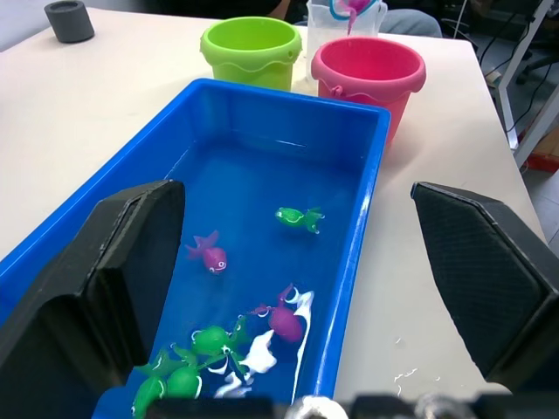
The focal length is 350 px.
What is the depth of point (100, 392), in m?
0.07
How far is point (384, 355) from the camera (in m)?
0.22
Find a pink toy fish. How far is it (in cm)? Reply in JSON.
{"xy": [214, 257], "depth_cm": 26.7}
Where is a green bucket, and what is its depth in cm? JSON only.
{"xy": [253, 51], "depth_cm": 35.2}
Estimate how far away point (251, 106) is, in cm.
33.5
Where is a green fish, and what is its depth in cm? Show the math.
Location: (292, 217)
Edge pixels: (278, 208), (317, 220)
Size in the image = sqrt((317 - 278)^2 + (220 - 208)^2) = 41 px
Real size ≈ 3.4 cm
Depth = focal length * real size / size in the image = 350 * 3.4 / 41 = 29.0 cm
